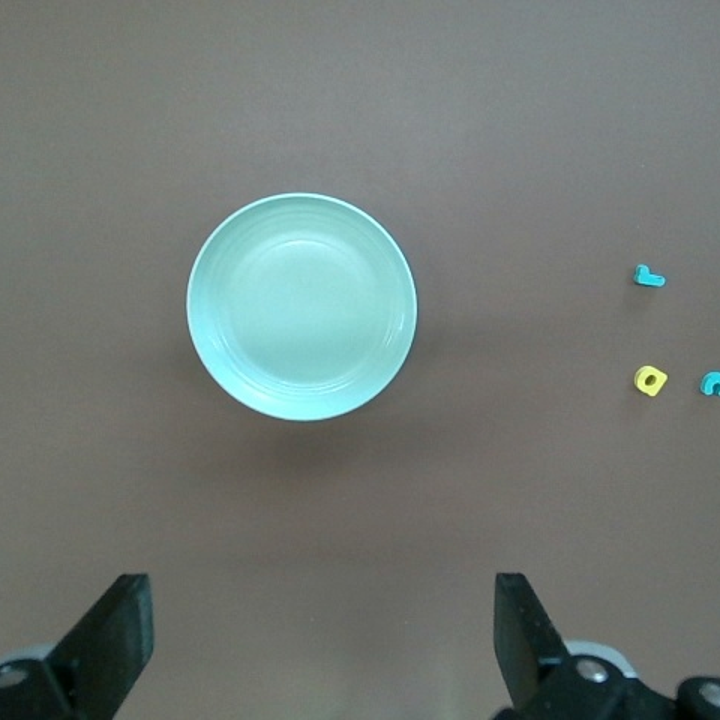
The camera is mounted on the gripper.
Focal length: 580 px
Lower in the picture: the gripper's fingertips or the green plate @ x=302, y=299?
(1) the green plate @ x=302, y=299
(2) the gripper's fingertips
2
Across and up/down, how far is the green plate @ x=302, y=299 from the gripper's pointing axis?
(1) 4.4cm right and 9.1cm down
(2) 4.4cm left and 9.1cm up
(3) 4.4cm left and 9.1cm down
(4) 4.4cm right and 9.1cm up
2
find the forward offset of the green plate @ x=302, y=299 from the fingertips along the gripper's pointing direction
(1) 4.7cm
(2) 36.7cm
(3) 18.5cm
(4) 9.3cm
2
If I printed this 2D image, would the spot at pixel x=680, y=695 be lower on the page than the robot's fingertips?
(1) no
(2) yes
2
